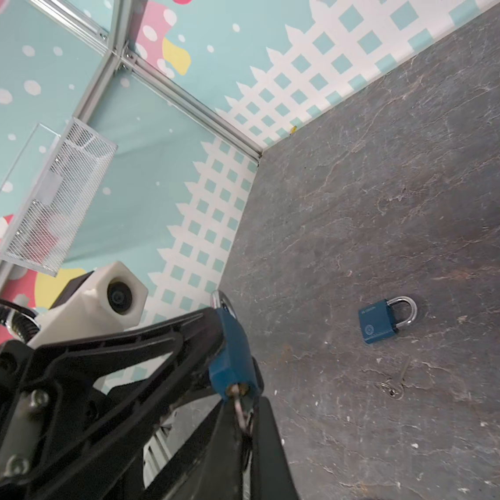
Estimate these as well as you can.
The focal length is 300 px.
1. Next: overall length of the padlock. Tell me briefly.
Roughly 5.9 centimeters at its longest.
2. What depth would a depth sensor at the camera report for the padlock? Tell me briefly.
Estimated at 31.8 centimeters.
